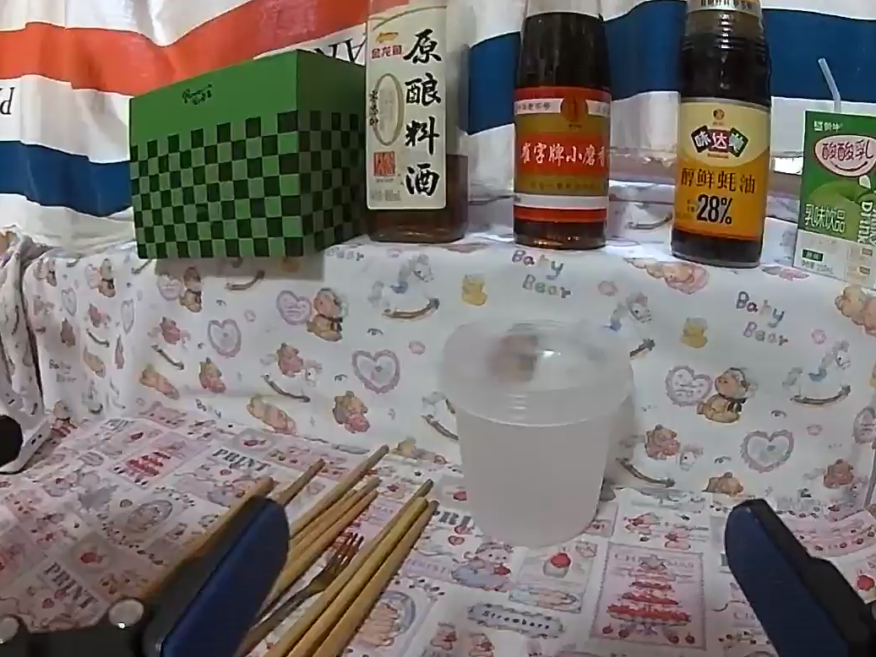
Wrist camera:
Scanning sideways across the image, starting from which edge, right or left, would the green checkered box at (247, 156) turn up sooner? Left.
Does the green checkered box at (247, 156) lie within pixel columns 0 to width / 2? Yes.
